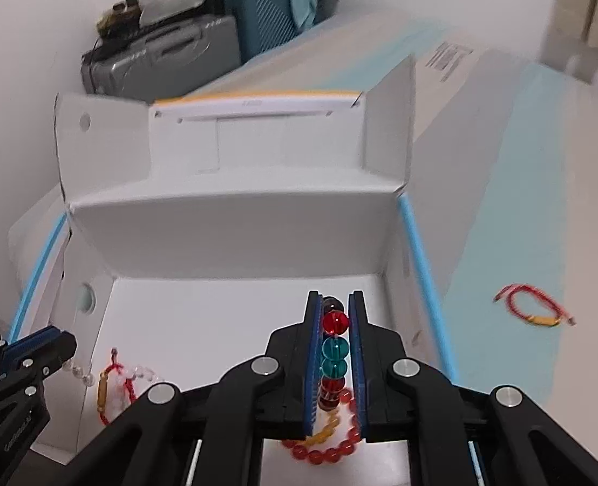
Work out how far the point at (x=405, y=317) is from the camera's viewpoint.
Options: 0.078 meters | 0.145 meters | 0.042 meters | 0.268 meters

0.268 meters

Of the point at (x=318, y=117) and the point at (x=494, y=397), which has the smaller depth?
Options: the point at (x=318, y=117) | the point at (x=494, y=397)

the point at (x=494, y=397)

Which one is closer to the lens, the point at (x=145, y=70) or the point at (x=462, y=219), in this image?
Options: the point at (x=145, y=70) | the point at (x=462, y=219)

the point at (x=462, y=219)

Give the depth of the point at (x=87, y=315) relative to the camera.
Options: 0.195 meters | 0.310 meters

0.310 meters

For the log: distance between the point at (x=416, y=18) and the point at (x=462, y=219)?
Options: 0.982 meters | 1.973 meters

0.982 meters

